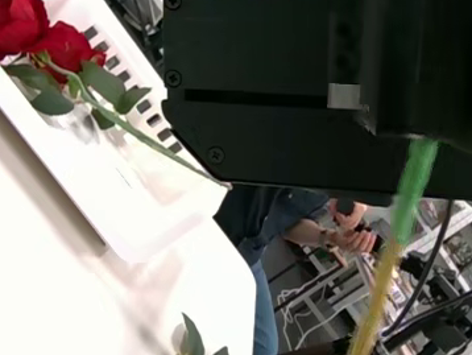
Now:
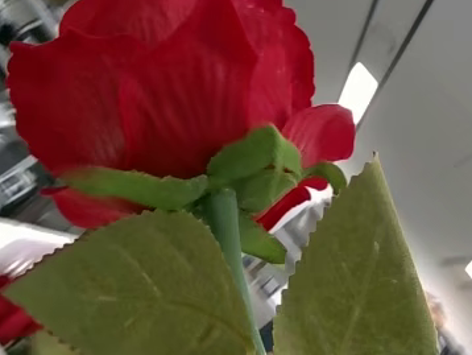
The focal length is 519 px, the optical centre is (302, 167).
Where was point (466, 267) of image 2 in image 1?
out of view
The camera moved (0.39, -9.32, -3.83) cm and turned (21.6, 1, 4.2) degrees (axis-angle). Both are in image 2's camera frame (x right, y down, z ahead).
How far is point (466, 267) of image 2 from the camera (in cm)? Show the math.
In image 1: out of view, so can't triangulate
Depth by eye ~ 550.9 cm
